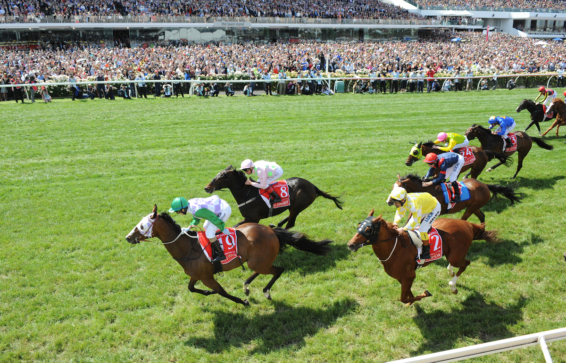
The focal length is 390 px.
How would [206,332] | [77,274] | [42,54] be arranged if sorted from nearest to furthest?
[206,332] < [77,274] < [42,54]

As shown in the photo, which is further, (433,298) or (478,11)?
(478,11)

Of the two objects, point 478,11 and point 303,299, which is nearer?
point 303,299

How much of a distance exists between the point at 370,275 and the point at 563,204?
561 centimetres

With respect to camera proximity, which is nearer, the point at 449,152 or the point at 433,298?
the point at 433,298

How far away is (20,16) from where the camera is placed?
118 ft

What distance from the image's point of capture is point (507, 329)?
528cm

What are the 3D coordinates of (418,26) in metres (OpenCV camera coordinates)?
(18.78, -21.52, 53.88)

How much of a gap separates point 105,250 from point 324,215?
14.7ft

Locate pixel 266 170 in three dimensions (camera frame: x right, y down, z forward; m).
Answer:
(-0.30, -0.20, 7.24)

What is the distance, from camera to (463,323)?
5.40 meters

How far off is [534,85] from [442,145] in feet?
81.9

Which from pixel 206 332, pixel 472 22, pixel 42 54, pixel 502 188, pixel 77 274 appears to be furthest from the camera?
pixel 472 22

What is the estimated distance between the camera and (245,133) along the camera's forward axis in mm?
14508

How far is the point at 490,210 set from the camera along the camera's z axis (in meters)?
8.72

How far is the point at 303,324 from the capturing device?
546cm

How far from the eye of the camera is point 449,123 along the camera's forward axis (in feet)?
53.0

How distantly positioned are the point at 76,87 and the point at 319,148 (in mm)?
14566

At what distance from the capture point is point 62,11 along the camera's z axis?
3766 cm

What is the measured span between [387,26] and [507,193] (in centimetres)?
4981

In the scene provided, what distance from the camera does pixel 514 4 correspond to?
68.4 metres

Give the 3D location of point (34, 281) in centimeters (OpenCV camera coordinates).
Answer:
(-402, 161, 629)

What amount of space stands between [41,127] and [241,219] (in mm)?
10602
